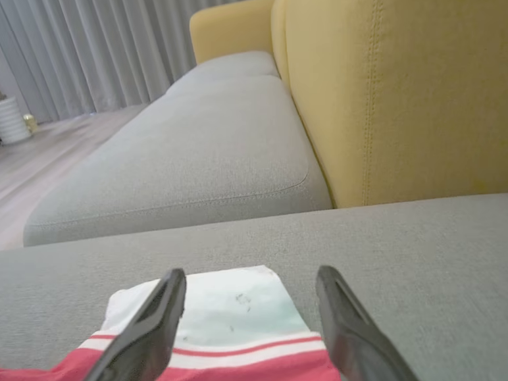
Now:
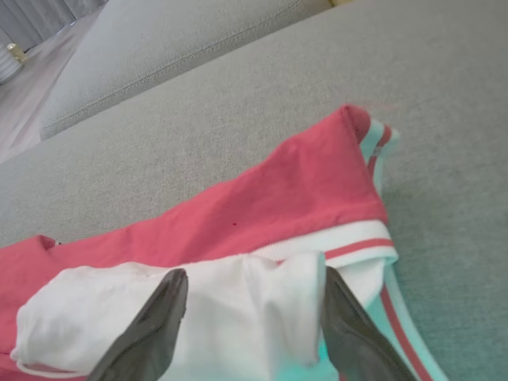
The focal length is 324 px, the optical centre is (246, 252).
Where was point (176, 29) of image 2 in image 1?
[189, 175]
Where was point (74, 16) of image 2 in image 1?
[94, 109]
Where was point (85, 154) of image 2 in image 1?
[67, 302]
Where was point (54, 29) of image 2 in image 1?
[73, 113]
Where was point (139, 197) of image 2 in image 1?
out of view
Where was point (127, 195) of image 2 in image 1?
out of view
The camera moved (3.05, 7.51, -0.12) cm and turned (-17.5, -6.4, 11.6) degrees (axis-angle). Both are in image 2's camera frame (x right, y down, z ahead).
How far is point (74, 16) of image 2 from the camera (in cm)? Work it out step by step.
In image 1: (94, 109)
Lens distortion: too large to triangulate
Depth by eye ≈ 314.8 cm
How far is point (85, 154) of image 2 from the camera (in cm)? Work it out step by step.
In image 1: (67, 302)
Lens distortion: small
Without the rotation = (67, 302) rotated by (17.5, 6.4, -11.6) degrees = (117, 232)
Disparity in y = 232 - 154 = 78 px
Pixels from centre = 232 - 252 = -20 px
Depth = (focal length * move down - pixels from centre * move ahead) / disparity = (324 * 7.51 - (-20) * (-0.12)) / 78 = (2433.24 - 2.4) / 78 = 2430.84 / 78 = 31.2 cm
